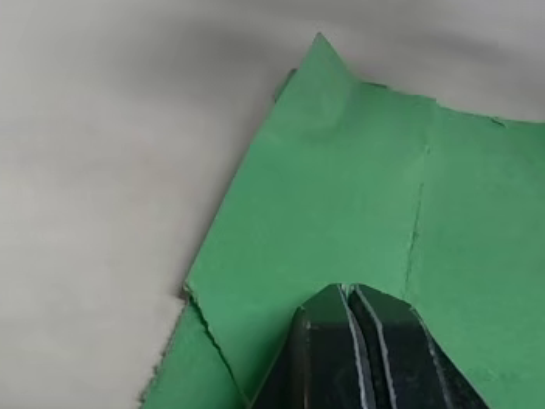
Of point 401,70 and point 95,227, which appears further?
point 401,70

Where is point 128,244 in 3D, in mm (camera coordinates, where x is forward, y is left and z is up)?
(112, 26, -8)

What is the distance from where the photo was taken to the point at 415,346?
0.236 feet

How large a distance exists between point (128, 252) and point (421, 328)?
5.7 cm

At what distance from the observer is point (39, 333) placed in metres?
0.098

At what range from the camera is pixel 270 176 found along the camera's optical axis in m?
0.123

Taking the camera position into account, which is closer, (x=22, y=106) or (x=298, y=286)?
(x=298, y=286)

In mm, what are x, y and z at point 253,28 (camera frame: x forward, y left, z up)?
(169, 5, 46)

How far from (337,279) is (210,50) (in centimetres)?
8.0

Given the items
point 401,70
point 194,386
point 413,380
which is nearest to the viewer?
point 413,380

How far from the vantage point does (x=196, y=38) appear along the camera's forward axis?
16.4cm

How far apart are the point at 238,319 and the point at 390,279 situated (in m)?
0.029

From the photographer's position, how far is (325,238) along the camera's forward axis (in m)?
0.112

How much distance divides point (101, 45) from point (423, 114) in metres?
0.081

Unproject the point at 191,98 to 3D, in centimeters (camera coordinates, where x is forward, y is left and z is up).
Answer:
(14.5, 1.8, 2.4)

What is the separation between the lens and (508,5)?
193mm

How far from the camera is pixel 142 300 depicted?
10.3 centimetres

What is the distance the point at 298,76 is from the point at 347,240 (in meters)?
0.053

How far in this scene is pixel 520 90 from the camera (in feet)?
0.515

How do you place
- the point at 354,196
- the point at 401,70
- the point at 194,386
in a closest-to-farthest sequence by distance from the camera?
1. the point at 194,386
2. the point at 354,196
3. the point at 401,70

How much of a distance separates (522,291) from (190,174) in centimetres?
6.8

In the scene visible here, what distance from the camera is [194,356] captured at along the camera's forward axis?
93mm
